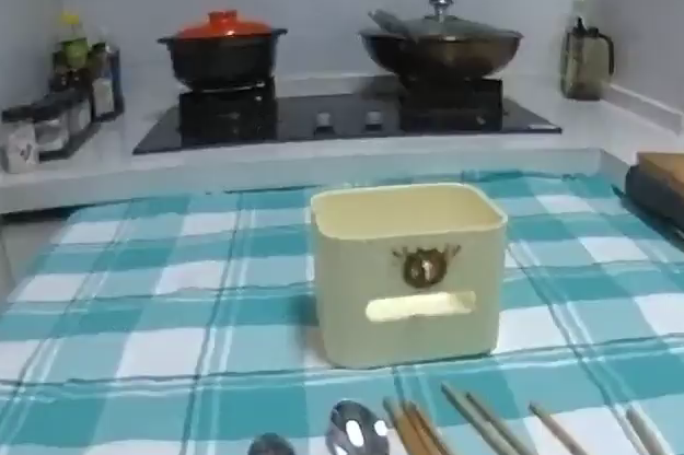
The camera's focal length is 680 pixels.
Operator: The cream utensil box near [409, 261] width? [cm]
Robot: Roughly 15.9 centimetres
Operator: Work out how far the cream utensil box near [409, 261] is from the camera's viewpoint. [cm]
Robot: Roughly 55.1 centimetres
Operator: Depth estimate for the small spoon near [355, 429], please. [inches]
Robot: Roughly 19.0 inches
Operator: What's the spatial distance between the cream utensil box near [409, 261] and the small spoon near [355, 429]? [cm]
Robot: Roughly 14.8 centimetres
